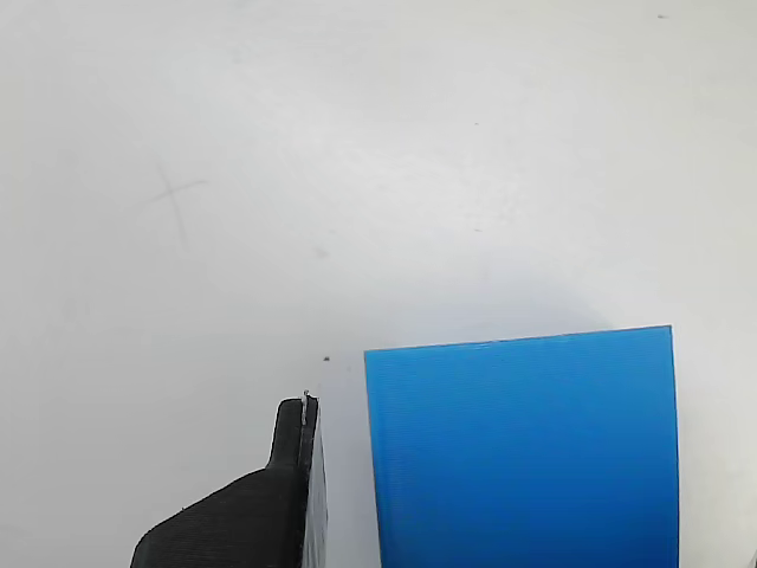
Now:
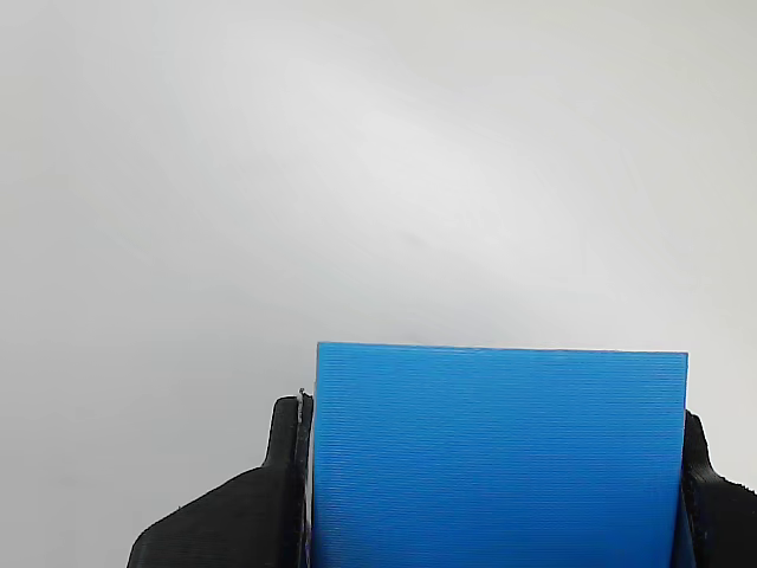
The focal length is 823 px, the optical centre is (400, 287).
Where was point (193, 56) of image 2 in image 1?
[115, 88]
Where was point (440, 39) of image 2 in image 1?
[365, 39]
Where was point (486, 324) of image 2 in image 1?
[439, 341]
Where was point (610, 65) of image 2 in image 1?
[553, 44]
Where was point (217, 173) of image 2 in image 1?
[149, 208]
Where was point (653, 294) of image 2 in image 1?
[619, 290]
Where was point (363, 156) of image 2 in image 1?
[294, 175]
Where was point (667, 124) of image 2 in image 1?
[621, 102]
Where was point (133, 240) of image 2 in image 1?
[75, 286]
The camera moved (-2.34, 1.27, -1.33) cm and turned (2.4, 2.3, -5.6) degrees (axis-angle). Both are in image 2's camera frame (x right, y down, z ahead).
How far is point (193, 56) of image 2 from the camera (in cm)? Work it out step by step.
In image 1: (115, 88)
Lens distortion: too large to triangulate
Estimated depth ~ 22.9 cm
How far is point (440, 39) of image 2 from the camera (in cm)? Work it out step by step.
In image 1: (365, 39)
Lens distortion: too large to triangulate
Estimated depth ~ 22.7 cm
